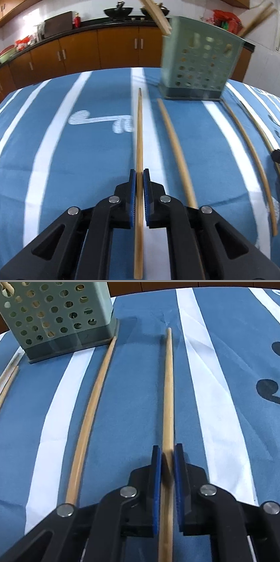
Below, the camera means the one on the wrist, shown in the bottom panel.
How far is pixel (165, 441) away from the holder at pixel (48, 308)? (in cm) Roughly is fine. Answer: roughly 19 cm
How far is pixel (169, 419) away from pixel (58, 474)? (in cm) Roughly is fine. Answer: roughly 9 cm
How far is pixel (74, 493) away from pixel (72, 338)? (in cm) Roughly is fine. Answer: roughly 17 cm
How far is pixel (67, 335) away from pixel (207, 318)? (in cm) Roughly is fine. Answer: roughly 17 cm
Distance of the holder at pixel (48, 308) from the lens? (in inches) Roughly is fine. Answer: roughly 7 in
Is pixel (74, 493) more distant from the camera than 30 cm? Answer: no
